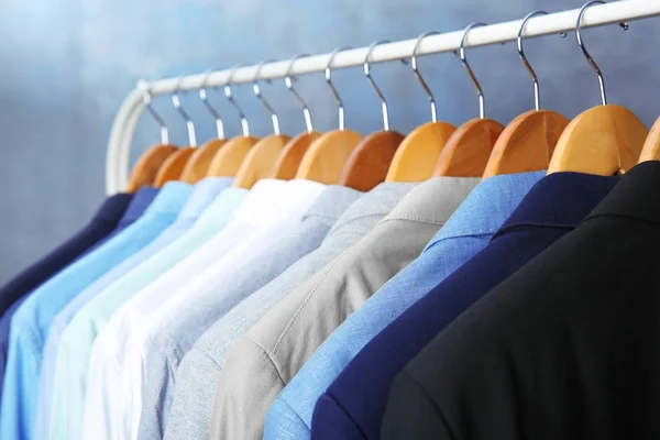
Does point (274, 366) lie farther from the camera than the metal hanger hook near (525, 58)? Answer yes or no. No.
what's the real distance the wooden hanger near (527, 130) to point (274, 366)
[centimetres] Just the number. 33.5
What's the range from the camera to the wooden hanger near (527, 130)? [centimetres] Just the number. 140.9
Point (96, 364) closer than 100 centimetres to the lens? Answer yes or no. No.
